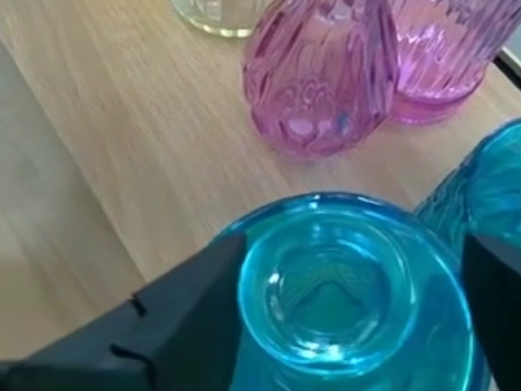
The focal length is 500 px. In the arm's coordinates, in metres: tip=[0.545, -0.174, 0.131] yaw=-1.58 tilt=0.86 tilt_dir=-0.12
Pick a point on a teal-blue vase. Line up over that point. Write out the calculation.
Teal-blue vase: pixel (337, 308)
Where the gripper would land: (356, 258)
Error right in the image ≈ -0.004 m
Error up in the image ≈ -0.010 m
Image right, in the arm's axes = (cos(yaw), sin(yaw)) = (cos(-1.58), sin(-1.58)) = (-0.009, -1.000)
Image up, in the arm's axes = (-sin(yaw), cos(yaw)) = (1.000, -0.009)
Move = error right × image right + error up × image up = -0.004 × (-0.009, -1.000) + (-0.010) × (1.000, -0.009) = (-0.010, 0.004) m
Goal = tip + move = (0.545, -0.174) + (-0.010, 0.004) = (0.535, -0.170) m
Distance to move = √((-0.010)² + 0.004²) = 0.011 m
Lined up already (within 0.02 m)? 0.011 < 0.02, so yes
